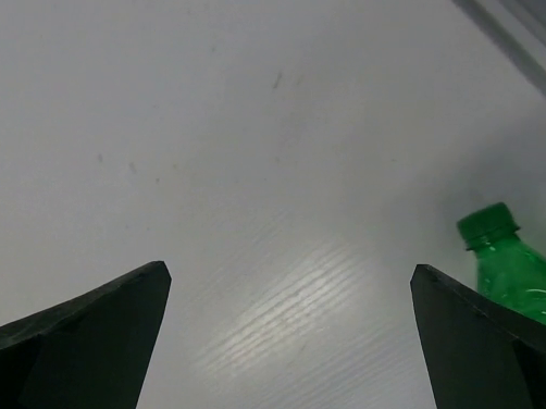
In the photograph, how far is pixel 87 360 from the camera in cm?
10.0

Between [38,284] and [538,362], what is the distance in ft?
1.468

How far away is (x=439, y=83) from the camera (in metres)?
0.280

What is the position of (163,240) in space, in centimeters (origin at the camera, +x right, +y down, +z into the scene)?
(-9.1, 3.1, 36.5)

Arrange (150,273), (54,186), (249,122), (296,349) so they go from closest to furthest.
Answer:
1. (150,273)
2. (296,349)
3. (249,122)
4. (54,186)

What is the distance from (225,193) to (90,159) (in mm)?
143

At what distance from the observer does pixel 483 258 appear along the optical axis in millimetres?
231

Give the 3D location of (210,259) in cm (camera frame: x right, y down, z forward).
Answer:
(-5.0, 4.4, 34.6)

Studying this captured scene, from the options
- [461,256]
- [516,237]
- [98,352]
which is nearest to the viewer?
[98,352]

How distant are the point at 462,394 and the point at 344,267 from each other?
20.6 centimetres

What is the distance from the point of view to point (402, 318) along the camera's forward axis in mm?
284

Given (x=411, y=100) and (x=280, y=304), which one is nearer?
(x=411, y=100)

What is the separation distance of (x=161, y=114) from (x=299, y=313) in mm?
201

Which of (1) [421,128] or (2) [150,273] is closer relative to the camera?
(2) [150,273]

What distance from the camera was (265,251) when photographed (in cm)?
32.7

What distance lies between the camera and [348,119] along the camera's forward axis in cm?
30.4

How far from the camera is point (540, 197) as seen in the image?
25.3cm

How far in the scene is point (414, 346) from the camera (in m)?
0.280

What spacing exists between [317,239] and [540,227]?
0.146 meters

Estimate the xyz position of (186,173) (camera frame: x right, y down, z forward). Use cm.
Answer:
(-7.0, -2.5, 35.7)

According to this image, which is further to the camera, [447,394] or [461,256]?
[461,256]

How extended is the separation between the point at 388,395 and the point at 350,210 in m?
0.131

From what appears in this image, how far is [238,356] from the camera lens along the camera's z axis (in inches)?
13.10
